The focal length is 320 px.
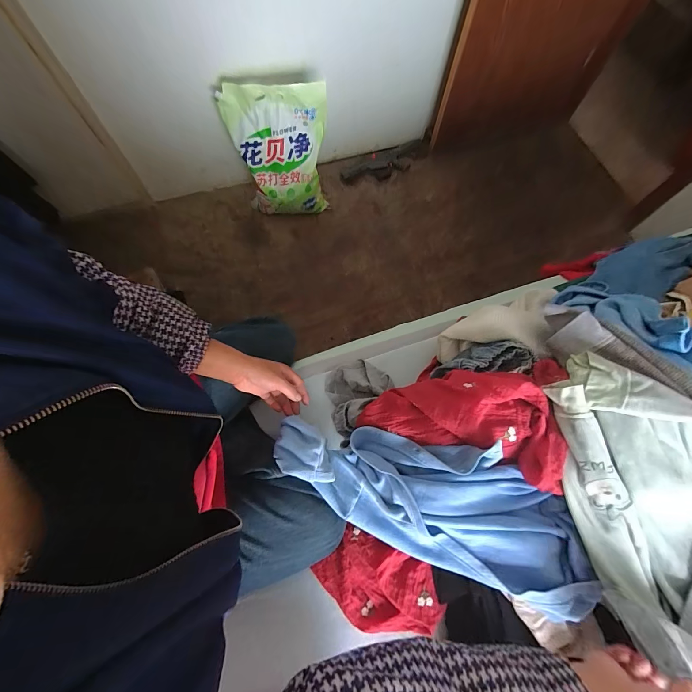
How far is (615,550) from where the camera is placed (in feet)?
1.39

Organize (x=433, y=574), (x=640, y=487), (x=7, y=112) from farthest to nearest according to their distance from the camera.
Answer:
(x=7, y=112) → (x=433, y=574) → (x=640, y=487)

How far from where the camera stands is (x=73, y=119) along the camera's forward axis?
3.440ft

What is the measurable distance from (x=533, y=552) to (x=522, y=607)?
8.1cm

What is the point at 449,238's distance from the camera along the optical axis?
1312 mm

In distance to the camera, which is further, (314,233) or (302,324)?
(314,233)

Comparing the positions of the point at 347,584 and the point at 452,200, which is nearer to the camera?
the point at 347,584

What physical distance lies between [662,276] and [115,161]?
166.7cm

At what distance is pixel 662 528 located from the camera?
0.42 metres

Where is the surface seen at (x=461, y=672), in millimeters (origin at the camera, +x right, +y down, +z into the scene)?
(92, 261, 256)

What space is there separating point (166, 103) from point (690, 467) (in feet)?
5.41

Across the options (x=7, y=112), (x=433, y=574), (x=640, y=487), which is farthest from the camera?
(x=7, y=112)

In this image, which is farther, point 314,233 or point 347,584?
point 314,233

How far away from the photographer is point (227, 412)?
0.57 metres

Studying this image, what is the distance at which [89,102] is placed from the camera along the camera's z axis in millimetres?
1086

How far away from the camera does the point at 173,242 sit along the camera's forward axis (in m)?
1.28

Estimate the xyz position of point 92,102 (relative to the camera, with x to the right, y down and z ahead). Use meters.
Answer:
(-0.863, -0.829, 1.093)

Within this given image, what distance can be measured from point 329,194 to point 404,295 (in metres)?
0.58

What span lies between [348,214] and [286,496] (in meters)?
1.12

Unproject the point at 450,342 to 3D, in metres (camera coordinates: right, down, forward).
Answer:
(0.196, -0.007, 0.598)

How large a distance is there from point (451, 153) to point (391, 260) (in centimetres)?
57.6

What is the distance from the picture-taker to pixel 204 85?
3.403ft

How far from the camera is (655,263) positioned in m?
0.64
